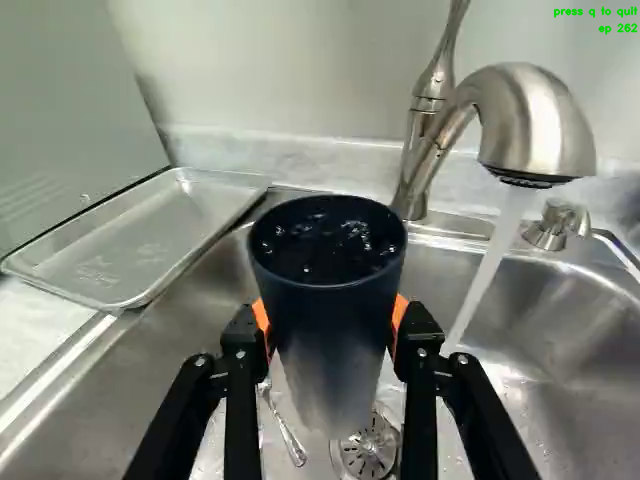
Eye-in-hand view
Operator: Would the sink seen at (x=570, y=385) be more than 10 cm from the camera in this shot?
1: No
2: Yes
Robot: 2: Yes
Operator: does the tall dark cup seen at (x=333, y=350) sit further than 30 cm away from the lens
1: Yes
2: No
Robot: 2: No
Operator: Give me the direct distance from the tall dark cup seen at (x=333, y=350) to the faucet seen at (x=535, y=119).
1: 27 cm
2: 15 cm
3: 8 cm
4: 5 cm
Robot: 2: 15 cm
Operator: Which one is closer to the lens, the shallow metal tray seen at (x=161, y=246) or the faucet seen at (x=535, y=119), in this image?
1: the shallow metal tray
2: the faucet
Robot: 2: the faucet
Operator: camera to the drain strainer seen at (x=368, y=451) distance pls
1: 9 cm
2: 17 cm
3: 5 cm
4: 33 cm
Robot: 4: 33 cm
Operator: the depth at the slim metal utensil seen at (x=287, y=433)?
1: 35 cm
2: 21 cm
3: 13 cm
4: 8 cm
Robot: 1: 35 cm
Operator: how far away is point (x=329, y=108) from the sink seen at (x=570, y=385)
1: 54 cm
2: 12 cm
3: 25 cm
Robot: 1: 54 cm
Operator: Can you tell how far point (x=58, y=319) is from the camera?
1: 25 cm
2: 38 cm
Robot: 1: 25 cm
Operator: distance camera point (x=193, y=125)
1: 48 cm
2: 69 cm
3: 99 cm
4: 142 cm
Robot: 1: 48 cm
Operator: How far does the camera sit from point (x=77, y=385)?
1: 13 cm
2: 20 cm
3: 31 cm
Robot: 2: 20 cm
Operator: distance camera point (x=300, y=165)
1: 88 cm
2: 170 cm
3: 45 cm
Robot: 3: 45 cm
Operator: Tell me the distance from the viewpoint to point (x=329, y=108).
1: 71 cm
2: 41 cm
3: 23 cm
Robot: 2: 41 cm
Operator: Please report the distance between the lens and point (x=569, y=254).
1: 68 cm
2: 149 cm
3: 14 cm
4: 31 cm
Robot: 4: 31 cm
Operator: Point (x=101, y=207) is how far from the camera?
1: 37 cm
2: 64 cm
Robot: 1: 37 cm
